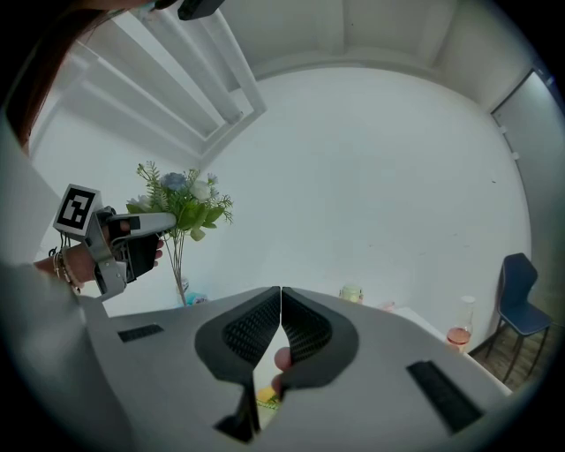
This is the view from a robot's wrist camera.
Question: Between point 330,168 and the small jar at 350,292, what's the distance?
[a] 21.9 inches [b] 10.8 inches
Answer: [a] 21.9 inches

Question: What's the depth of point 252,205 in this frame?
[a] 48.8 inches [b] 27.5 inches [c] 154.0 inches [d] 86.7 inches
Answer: [b] 27.5 inches

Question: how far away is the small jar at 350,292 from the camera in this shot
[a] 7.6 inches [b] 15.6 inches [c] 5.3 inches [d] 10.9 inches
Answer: [b] 15.6 inches

